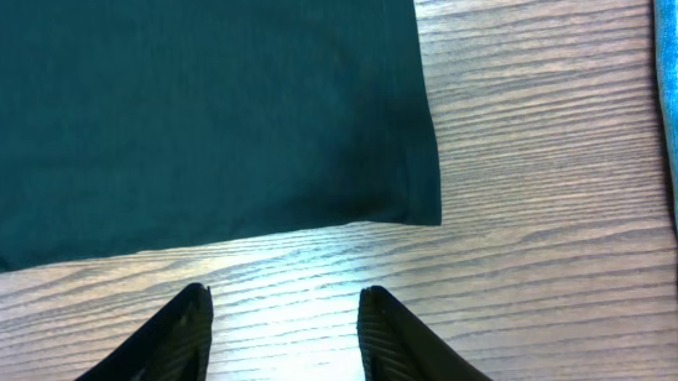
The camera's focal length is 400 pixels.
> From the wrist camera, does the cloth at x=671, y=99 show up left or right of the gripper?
right
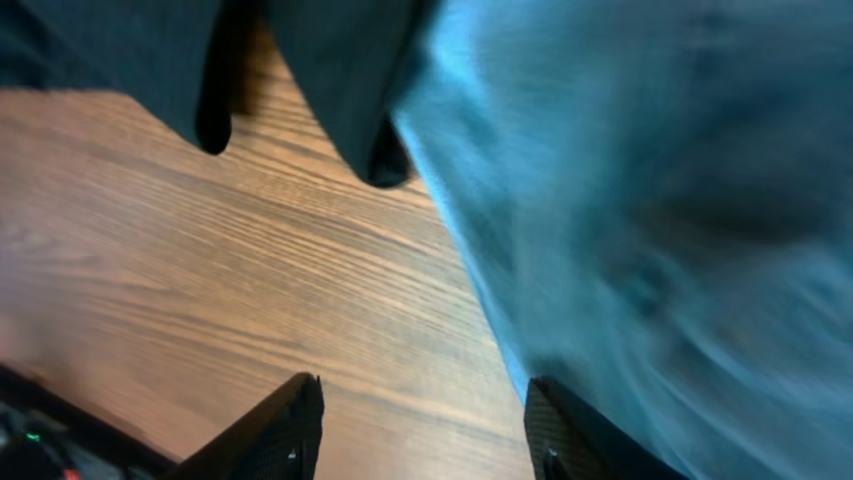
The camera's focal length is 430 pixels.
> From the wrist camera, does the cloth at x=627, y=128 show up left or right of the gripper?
right
